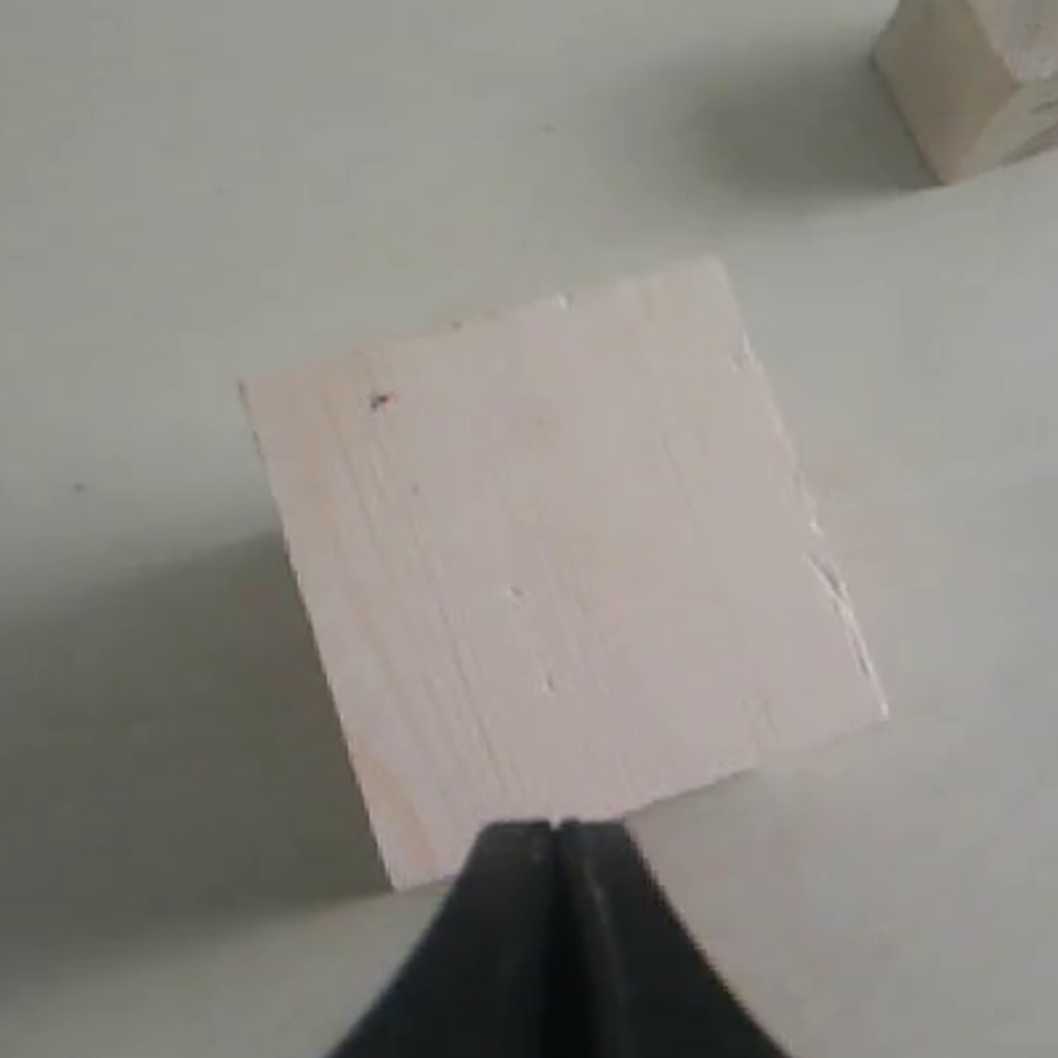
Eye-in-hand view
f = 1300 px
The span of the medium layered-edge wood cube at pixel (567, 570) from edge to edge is 0.08m.
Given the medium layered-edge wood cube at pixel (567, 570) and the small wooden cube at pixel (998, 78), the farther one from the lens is the small wooden cube.
